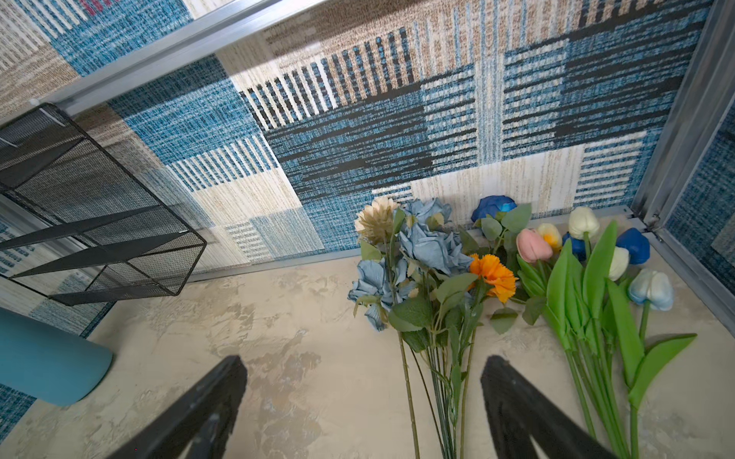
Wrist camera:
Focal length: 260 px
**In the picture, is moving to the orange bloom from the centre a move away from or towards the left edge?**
away from

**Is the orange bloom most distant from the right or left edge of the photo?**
left

